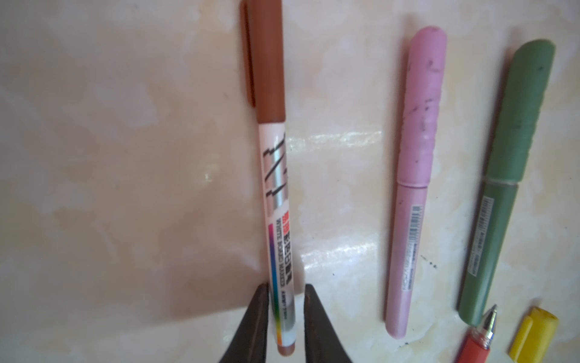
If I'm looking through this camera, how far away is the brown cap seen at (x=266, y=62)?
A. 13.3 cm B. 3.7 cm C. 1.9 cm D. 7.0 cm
D
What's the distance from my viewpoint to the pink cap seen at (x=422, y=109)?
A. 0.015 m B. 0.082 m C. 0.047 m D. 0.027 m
B
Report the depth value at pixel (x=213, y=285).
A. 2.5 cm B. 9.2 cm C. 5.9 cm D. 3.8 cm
B
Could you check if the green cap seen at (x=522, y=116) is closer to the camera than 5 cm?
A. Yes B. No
B
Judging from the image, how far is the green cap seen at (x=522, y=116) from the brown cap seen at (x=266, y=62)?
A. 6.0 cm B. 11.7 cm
B
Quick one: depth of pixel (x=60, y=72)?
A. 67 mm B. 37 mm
A
